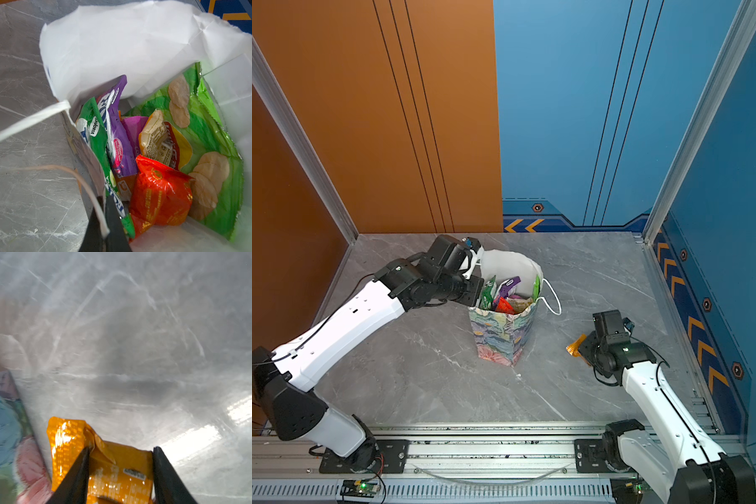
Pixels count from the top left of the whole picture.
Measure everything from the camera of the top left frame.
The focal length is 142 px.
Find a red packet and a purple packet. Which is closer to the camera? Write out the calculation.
Red packet: at (159, 191), depth ≈ 14.6 cm
Purple packet: at (118, 135), depth ≈ 17.6 cm
Depths: 14.6 < 17.6
Answer: red packet
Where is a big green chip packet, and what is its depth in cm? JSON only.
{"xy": [214, 135], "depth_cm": 16.0}
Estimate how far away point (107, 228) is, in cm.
6.7
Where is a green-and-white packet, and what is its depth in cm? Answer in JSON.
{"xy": [95, 139], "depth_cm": 14.8}
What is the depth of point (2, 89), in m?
0.328
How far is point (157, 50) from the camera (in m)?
0.156
